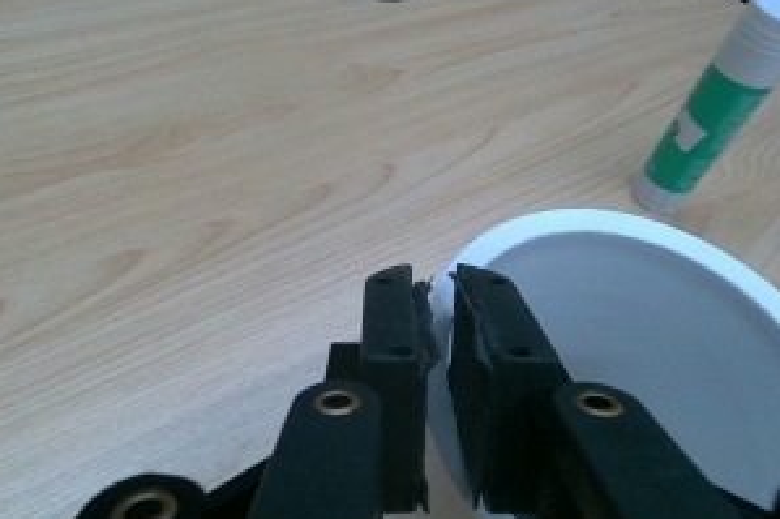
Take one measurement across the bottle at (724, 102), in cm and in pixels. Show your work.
True size ≈ 2.5 cm
Edges: (697, 81), (747, 119)
Size in pixels = √((747 − 697)² + (119 − 81)²) = 63 px
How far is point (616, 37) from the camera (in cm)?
36.3
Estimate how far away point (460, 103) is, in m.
0.30
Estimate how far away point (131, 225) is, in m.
0.23
